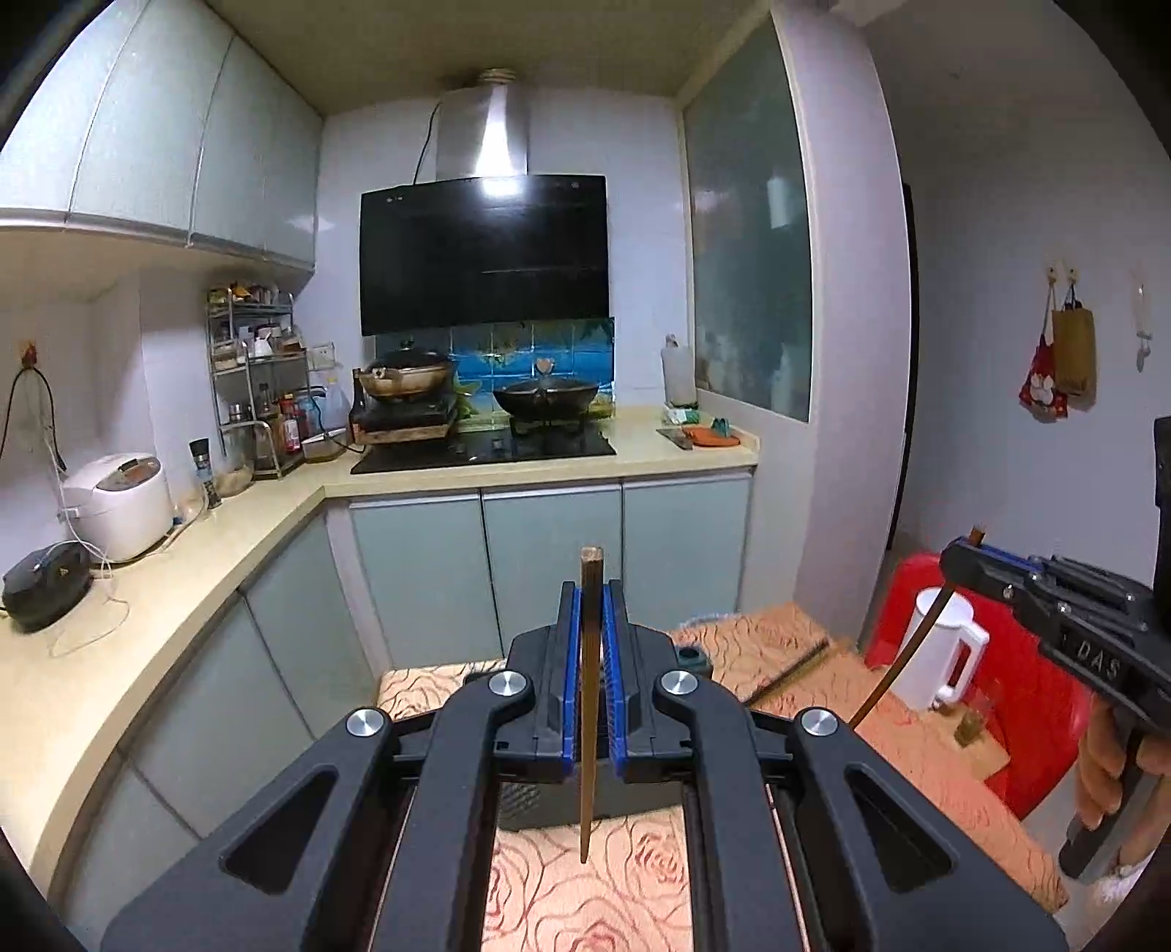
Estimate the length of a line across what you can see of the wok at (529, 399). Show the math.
Physical size ≈ 28.3 cm
Edge pixels: (495, 399), (592, 399)
Apparent size = 592 - 495 = 97 px
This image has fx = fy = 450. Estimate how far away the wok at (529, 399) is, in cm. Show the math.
Distance from the camera = focal length · physical size / apparent size = 450 · 28.3 / 97 = 131.3 cm
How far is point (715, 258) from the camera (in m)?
1.31
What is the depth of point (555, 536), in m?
1.19
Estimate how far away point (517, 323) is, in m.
1.51
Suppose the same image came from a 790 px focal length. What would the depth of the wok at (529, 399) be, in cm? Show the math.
Distance from the camera = focal length · physical size / apparent size = 790 · 28.3 / 97 = 230.5 cm
